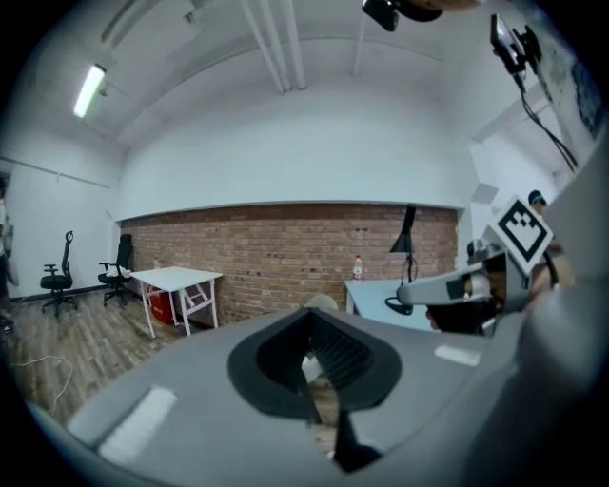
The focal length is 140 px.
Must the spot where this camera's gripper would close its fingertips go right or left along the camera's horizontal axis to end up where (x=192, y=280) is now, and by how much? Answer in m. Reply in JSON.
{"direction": "left", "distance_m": 0.968}

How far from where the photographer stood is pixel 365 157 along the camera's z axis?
1058 millimetres

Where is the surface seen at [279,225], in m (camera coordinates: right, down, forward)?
(-0.230, -0.116, 1.274)

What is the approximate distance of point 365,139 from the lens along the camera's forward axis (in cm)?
105.8

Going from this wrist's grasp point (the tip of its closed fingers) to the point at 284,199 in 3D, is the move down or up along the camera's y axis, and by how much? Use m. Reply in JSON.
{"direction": "up", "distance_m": 0.374}

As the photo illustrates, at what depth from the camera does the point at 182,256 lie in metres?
1.411

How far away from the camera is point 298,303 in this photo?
1.233 m

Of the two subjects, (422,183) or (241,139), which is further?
(241,139)

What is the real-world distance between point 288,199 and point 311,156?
0.420m

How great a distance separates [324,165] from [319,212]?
39.5 cm

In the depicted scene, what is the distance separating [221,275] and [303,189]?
3.741 ft

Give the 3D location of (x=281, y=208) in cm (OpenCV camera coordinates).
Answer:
(-21.5, -27.3, 127.5)

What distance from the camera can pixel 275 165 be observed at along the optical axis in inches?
45.04

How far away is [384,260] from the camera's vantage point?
1157mm

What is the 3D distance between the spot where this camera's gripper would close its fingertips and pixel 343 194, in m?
1.090

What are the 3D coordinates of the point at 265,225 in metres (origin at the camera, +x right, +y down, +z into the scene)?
(-0.358, -0.119, 1.290)

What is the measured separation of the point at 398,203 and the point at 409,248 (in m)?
0.618

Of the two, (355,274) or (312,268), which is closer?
(355,274)

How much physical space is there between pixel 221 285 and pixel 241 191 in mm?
974

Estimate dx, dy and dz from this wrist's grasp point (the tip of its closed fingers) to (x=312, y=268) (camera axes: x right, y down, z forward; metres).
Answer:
(0.060, 0.208, 1.120)

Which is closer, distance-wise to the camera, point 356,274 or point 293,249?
point 356,274

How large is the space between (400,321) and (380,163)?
1.154 metres

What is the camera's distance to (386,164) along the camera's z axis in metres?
1.037

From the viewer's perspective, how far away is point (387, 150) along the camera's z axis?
1.035 meters

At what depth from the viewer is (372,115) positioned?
41.35 inches
